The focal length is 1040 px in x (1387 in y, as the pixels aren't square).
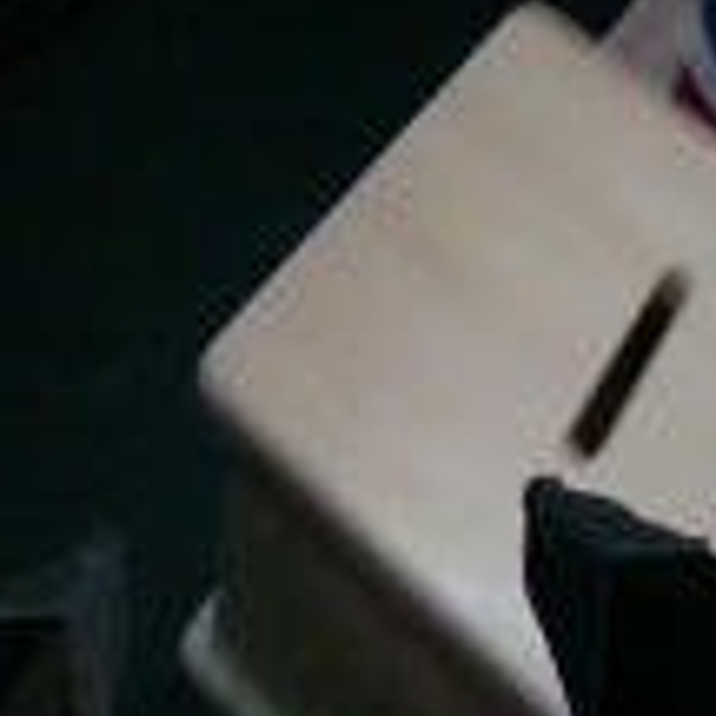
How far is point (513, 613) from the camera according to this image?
0.741 ft

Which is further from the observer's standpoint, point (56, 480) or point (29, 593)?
point (56, 480)

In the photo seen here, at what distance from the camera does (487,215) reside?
0.919 ft

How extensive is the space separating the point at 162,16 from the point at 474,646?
0.340 meters

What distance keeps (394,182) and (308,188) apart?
18.0 cm

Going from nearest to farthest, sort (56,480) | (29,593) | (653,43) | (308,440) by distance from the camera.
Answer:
(29,593)
(308,440)
(56,480)
(653,43)

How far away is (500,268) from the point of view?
0.272m

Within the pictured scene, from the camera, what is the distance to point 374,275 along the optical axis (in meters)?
0.266

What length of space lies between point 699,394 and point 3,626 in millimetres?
193

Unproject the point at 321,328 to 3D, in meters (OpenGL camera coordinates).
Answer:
(-0.009, 0.005, -0.256)

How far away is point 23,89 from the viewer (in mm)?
461

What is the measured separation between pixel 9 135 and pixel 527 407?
286 millimetres

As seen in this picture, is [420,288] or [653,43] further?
[653,43]

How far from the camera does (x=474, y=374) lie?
0.255m

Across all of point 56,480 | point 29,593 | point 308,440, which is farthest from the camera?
point 56,480

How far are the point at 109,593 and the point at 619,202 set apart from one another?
19.3cm

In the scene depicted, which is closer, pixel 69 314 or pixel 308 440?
pixel 308 440

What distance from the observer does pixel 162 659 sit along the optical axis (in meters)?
0.343

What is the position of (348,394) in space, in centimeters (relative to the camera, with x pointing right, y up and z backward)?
(-0.3, -0.7, -24.9)

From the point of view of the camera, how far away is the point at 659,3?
1.766 feet

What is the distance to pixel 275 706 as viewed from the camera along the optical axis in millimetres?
314

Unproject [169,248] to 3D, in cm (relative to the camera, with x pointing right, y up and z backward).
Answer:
(-7.9, 3.4, -43.1)

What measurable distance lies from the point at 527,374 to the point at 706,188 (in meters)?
0.076
